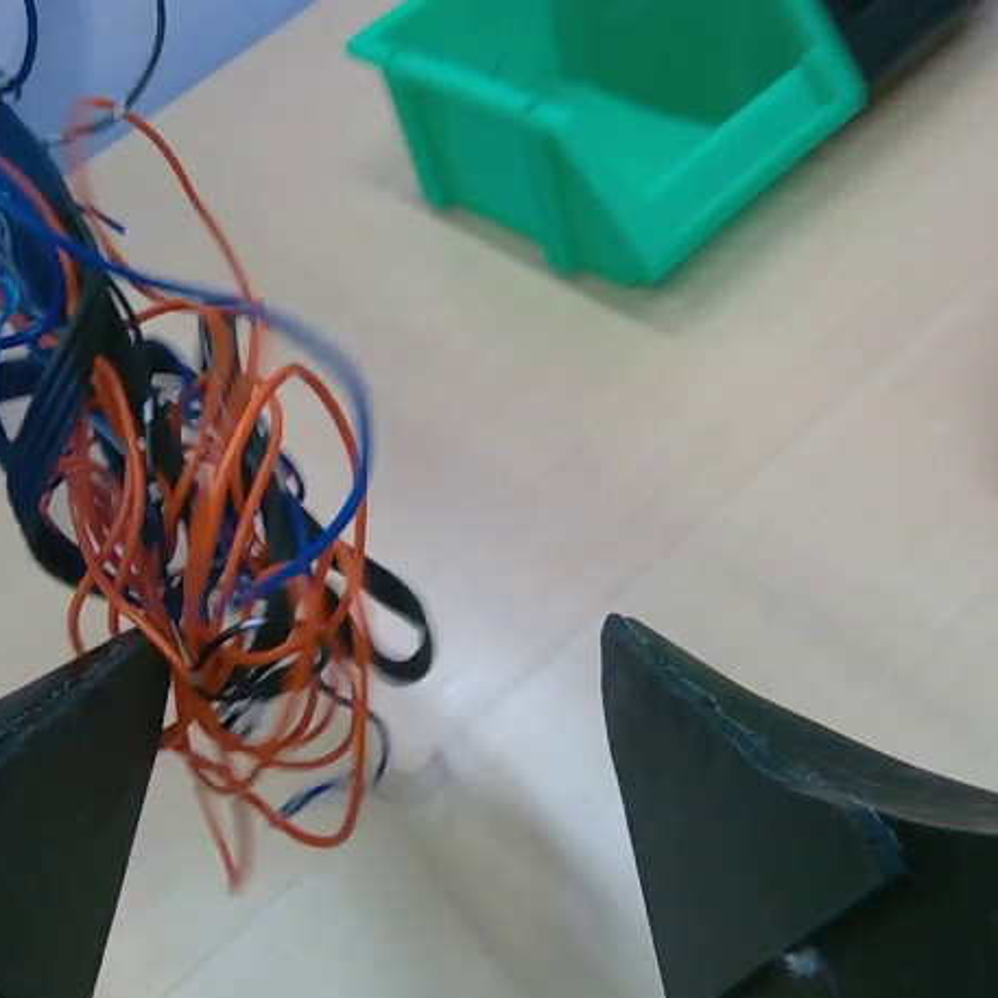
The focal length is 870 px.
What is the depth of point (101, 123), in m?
0.609
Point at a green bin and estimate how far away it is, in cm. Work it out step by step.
Location: (686, 99)
Opposite edges: (409, 141), (822, 141)
Size in pixels = 822 - 409 = 413 px
Real size ~ 17.2 cm
Depth = focal length * real size / size in pixels = 870 * 17.2 / 413 = 36.2 cm
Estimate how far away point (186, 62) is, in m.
0.633
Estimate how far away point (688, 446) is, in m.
0.302
